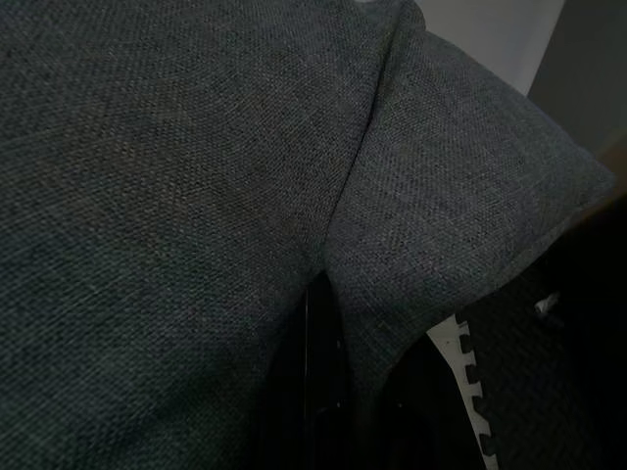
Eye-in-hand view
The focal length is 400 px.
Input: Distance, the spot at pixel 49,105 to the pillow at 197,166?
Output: 26 mm
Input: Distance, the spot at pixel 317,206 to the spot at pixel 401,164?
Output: 21 mm
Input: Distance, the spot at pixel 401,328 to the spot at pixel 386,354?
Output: 5 mm
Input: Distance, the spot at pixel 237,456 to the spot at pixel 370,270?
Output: 42 mm
